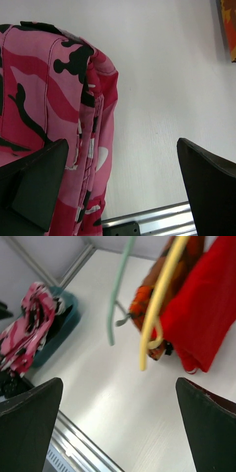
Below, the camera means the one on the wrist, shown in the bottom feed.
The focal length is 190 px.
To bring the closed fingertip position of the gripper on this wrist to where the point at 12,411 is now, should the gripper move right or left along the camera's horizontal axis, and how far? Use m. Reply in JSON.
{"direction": "left", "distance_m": 0.047}

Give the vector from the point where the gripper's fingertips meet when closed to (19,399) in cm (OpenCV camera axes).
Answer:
(-5.1, 0.2, -4.9)

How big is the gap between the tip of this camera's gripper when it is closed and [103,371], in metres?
0.530

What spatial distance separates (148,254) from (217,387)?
2.037 feet

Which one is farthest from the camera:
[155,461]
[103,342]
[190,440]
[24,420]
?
[103,342]

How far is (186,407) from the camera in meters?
0.126

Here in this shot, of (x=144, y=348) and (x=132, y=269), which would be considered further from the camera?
(x=132, y=269)

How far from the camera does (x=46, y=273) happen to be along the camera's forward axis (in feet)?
2.889

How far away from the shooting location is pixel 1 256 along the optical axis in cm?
75.7

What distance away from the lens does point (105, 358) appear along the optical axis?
69.4cm

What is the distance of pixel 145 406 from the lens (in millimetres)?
570

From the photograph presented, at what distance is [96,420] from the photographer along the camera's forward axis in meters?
0.610

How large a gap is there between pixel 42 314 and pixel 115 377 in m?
0.328

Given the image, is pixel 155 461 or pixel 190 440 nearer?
pixel 190 440

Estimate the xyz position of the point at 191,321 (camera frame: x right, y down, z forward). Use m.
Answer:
(0.117, -0.052, 0.302)

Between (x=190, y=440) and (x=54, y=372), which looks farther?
(x=54, y=372)

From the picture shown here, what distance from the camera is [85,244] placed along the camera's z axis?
1020 mm

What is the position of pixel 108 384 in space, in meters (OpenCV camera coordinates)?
(-0.033, 0.103, 0.647)

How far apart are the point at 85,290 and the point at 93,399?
513mm

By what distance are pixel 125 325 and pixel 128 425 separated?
1.169 ft

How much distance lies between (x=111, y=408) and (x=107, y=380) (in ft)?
0.322

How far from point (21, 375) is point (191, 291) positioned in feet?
2.093

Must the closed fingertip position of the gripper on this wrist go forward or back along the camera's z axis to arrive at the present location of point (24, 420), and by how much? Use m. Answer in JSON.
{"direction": "back", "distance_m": 0.055}

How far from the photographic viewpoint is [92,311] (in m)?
0.817

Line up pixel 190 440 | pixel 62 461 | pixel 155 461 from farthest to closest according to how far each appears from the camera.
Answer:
pixel 62 461, pixel 155 461, pixel 190 440

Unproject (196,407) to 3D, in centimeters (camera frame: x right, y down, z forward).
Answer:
(4.5, 3.1, 10.9)

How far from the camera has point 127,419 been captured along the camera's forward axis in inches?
22.59
